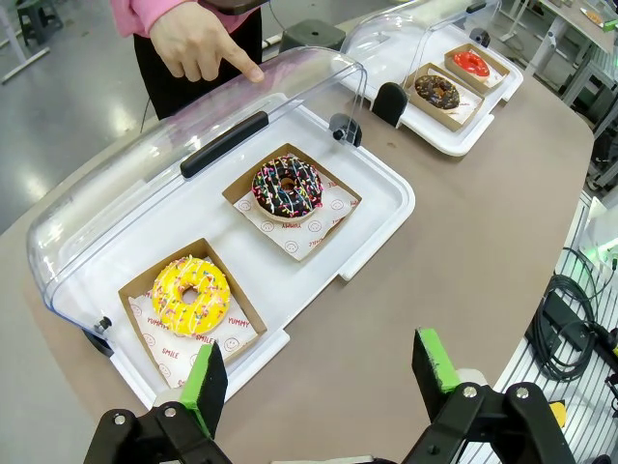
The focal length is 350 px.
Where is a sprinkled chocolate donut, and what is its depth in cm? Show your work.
Position in the image: (288, 188)
Opposite edges: (257, 201), (318, 176)
Span in pixels = sqrt((318 - 257)**2 + (201 - 176)**2) = 66 px
Real span ~ 8.8 cm
Depth = focal length * real span / span in pixels = 350 * 8.8 / 66 = 46.7 cm
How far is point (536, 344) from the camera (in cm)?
56.3
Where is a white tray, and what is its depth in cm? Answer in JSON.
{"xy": [280, 284], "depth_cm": 43.4}
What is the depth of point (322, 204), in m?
0.485
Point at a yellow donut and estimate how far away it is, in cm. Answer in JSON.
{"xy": [200, 316], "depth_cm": 37.3}
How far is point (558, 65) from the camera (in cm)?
234.9
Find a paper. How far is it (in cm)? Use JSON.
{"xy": [299, 237], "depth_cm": 46.5}
